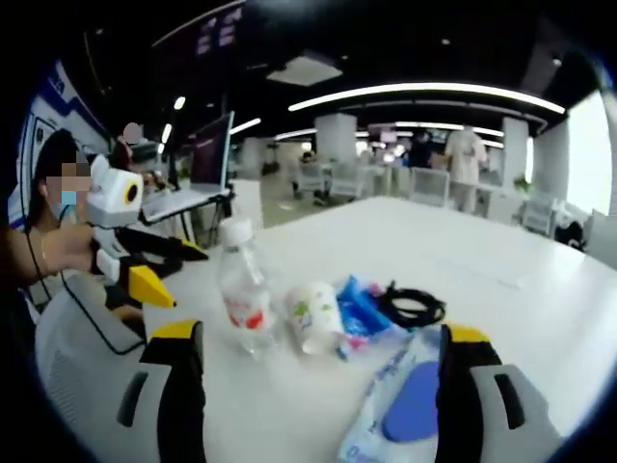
Who's closer to the camera, the bottle at (x=241, y=289) or the cup at (x=310, y=316)?
Answer: bottle
Who's closer to the camera, pixel (x=321, y=145) or pixel (x=398, y=360)?
Answer: pixel (x=398, y=360)
Who's closer to the camera, pixel (x=249, y=279) or pixel (x=159, y=297)?
Answer: pixel (x=159, y=297)
Who's closer to the camera, pixel (x=368, y=321) or pixel (x=407, y=231)?
Answer: pixel (x=368, y=321)
Looking at this photo, what's the depth of pixel (x=237, y=356)? (in cm) Digits only.
Answer: 22.1
The bottle at (x=241, y=289) to the cup at (x=310, y=316), how far? (in cm) Digits only.
Answer: 9.1
